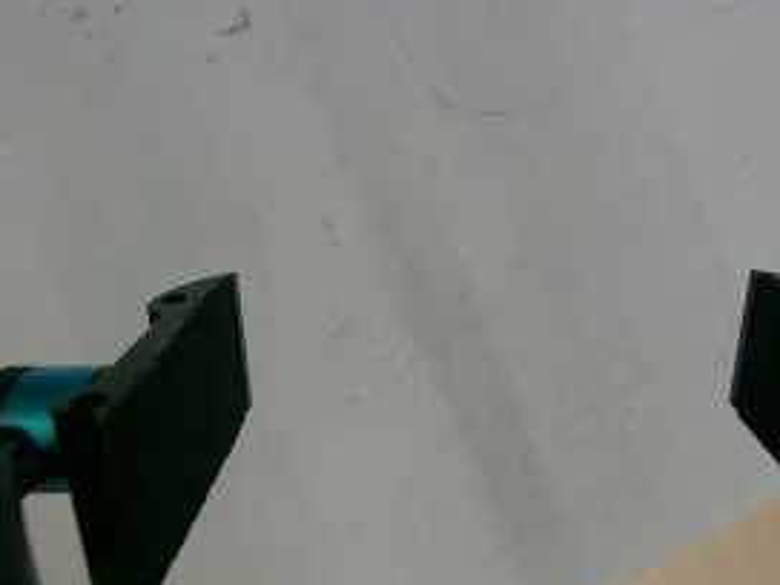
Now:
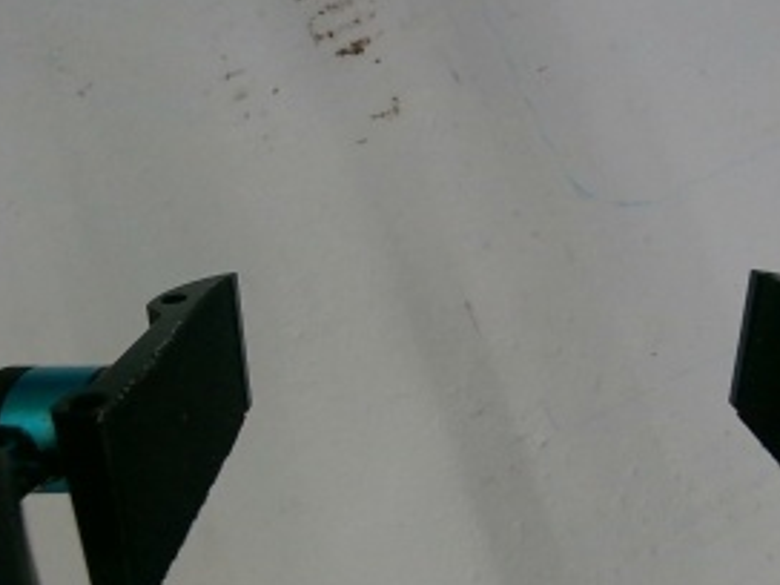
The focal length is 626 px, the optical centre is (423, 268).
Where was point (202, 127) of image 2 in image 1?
[40, 50]
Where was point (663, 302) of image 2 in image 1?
[530, 213]
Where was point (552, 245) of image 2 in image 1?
[413, 159]
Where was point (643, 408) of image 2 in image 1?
[511, 321]
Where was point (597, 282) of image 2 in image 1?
[462, 195]
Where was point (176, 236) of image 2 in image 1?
[19, 166]
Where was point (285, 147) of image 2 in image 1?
[130, 68]
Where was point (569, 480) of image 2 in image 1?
[436, 395]
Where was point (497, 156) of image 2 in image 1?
[355, 68]
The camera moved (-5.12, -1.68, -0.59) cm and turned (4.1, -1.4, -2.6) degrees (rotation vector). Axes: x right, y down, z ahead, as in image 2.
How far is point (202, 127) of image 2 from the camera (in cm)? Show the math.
In image 1: (40, 50)
Lens distortion: small
Corrected for the turn = (40, 50) rotated by (-4.1, 1.4, 2.6) degrees = (78, 86)
Parallax in x = 78 - 202 = -124 px
Pixels from centre = 78 - 423 = -345 px
Depth = (focal length * move right - pixels from centre * move ahead) / parallax = (626 * (-5.12) - (-345) * (-0.59)) / (-124) = (-3205.12 - 203.55) / (-124) = -3408.67 / (-124) = 27.5 cm
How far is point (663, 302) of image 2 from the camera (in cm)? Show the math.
In image 1: (530, 213)
Lens distortion: small
Corrected for the turn = (530, 213) rotated by (-4.1, 1.4, 2.6) degrees = (547, 263)
Parallax in x = 547 - 663 = -116 px
Pixels from centre = 547 - 423 = 124 px
Depth = (focal length * move right - pixels from centre * move ahead) / parallax = (626 * (-5.12) - 124 * (-0.59)) / (-116) = (-3205.12 - (-73.16)) / (-116) = -3131.96 / (-116) = 27.0 cm
